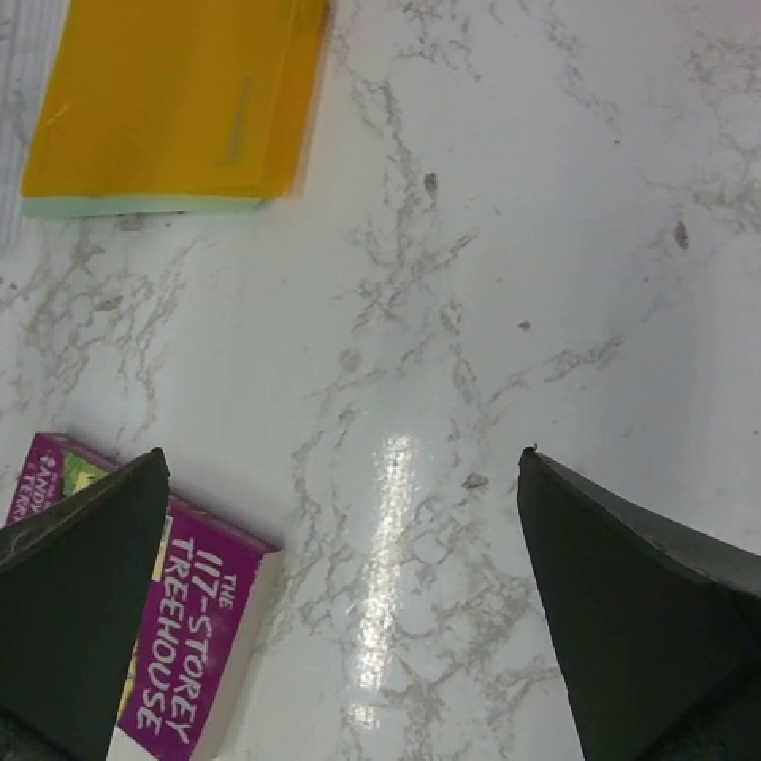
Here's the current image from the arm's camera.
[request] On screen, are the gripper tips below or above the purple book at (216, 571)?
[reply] above
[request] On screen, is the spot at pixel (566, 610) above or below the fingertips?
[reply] below
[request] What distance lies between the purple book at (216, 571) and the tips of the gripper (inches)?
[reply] 8.8 in
